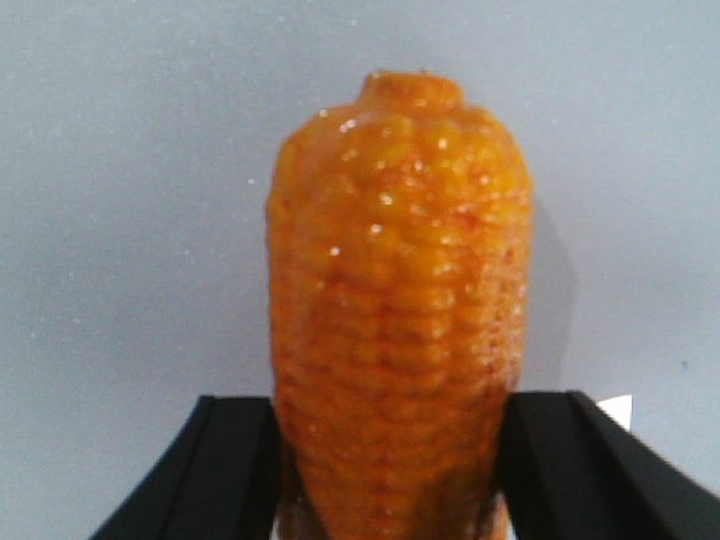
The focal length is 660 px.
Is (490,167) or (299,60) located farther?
(299,60)

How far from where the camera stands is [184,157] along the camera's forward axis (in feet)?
0.48

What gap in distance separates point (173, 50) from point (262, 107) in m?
0.02

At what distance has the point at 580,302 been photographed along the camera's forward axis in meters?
0.14

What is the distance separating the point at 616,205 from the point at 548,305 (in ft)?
0.08

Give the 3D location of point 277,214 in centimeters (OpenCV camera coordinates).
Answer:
(-1.3, -0.9, 10.2)

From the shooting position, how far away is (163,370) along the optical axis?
152 mm

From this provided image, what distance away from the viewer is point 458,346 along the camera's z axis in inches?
3.85

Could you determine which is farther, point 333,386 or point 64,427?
point 64,427

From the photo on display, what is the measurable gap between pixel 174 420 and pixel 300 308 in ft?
0.22

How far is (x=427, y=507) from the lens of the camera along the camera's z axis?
0.10 meters

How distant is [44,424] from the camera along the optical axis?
156 millimetres

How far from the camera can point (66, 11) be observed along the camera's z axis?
14.4 centimetres

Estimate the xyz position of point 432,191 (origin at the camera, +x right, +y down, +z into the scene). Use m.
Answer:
(0.010, -0.011, 0.093)

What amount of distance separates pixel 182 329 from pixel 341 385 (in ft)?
0.21

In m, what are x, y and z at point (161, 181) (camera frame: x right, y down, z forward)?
(-0.043, -0.020, 0.146)

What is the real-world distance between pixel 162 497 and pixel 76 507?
0.09m

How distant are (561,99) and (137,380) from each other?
112 millimetres

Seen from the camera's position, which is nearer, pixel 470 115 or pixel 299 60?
pixel 470 115

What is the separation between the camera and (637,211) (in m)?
0.14

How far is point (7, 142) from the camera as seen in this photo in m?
0.15
